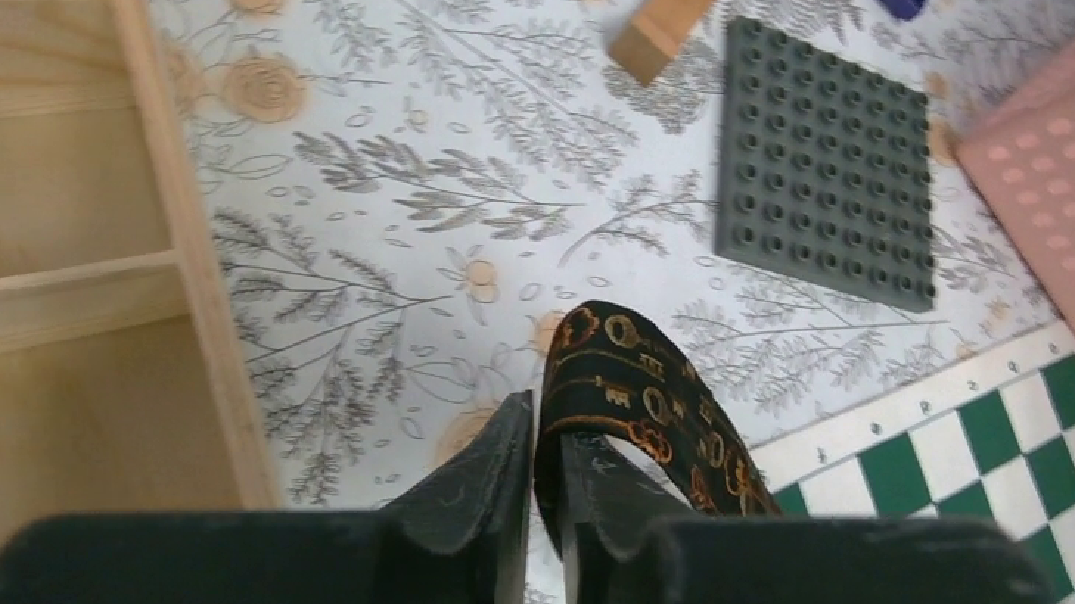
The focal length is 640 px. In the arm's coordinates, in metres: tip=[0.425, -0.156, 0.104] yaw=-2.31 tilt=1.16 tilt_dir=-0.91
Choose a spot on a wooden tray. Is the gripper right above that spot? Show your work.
Wooden tray: pixel (90, 410)
Going straight down, the gripper lands at: (542, 409)
Error right in the picture: about -0.114 m
Error up in the picture: about 0.005 m
Picture right, in the arm's axes = (cos(yaw), sin(yaw)) = (cos(-2.31), sin(-2.31)) = (-0.674, -0.739)
Picture up, in the arm's axes = (-sin(yaw), cos(yaw)) = (0.739, -0.674)
Move = error right * picture right + error up * picture up = -0.114 * (-0.674, -0.739) + 0.005 * (0.739, -0.674) = (0.081, 0.081) m
New position = tip + move = (0.425, -0.156) + (0.081, 0.081) = (0.506, -0.075) m
Length of the move = sqrt(0.081^2 + 0.081^2) = 0.115 m
Lined up (within 0.02 m)? 0.115 >= 0.02, so no
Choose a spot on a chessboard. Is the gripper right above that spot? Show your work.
Chessboard: pixel (1002, 441)
Going straight down, the gripper lands at: (542, 409)
Error right in the picture: about 0.291 m
Error up in the picture: about 0.007 m (as if seen from straight overhead; perspective puts the point's pixel below the landing spot)
Picture right, in the arm's axes = (cos(yaw), sin(yaw)) = (cos(-2.31), sin(-2.31)) = (-0.674, -0.739)
Picture up, in the arm's axes = (-sin(yaw), cos(yaw)) = (0.739, -0.674)
Move = error right * picture right + error up * picture up = 0.291 * (-0.674, -0.739) + 0.007 * (0.739, -0.674) = (-0.191, -0.220) m
New position = tip + move = (0.425, -0.156) + (-0.191, -0.220) = (0.234, -0.376) m
Length of the move = sqrt((-0.191)^2 + (-0.220)^2) = 0.291 m
Lined up (within 0.02 m)? 0.291 >= 0.02, so no
